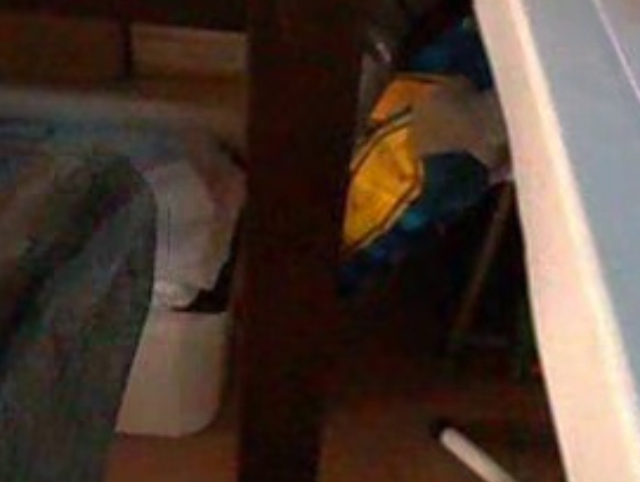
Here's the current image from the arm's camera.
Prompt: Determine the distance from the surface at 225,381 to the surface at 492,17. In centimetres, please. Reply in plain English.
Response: roughly 77.3cm

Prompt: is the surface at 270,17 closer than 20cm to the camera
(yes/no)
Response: no

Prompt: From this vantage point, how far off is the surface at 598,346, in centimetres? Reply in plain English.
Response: Maybe 21.2cm.

